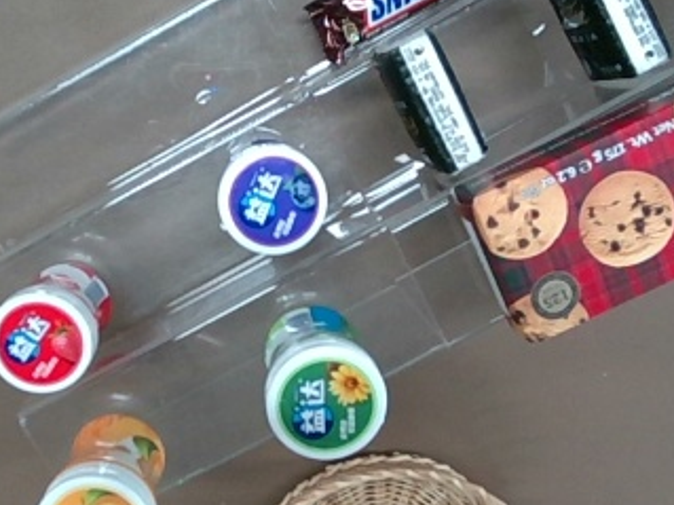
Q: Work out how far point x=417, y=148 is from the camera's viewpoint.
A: About 20.4 in
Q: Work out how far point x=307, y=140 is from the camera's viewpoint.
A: About 22.5 in
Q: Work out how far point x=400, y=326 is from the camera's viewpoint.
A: About 20.7 in
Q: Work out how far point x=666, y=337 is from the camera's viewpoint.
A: About 24.3 in
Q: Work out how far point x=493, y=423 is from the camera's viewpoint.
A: About 24.4 in
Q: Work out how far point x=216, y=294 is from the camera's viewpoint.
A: About 22.4 in
